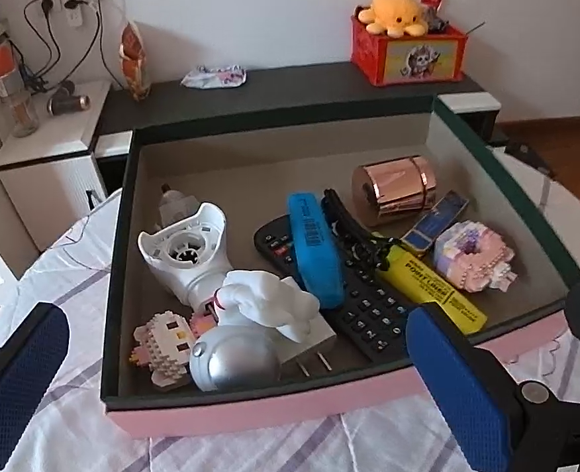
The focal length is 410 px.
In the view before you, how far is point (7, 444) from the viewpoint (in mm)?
67

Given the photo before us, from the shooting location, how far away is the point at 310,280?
23.9cm

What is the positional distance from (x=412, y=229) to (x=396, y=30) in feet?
3.12

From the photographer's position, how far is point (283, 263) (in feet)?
0.89

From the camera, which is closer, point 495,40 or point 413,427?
point 413,427

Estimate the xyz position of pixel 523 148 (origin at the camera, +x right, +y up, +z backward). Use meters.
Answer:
(1.069, 0.353, -1.600)

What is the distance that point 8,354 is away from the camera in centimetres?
7.6

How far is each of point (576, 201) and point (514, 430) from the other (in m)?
0.36

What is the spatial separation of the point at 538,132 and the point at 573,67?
379mm

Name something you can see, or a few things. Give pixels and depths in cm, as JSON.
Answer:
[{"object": "open box", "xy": [263, 413], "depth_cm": 18.8}, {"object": "silver ball", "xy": [236, 360], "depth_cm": 18.5}, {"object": "blue case", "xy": [313, 249], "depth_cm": 25.4}]

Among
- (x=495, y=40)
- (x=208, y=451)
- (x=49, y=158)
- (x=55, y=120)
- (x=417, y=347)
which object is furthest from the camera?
(x=495, y=40)

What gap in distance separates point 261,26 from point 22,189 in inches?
33.98

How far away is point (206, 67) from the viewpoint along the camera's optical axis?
3.925 ft

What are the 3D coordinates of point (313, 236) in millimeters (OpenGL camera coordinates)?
(15, -1, -264)

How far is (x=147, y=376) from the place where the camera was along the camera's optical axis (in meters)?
0.21

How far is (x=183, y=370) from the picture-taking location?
20.7 cm

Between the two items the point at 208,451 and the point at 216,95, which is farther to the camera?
the point at 216,95

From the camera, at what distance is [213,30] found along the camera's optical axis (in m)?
1.11
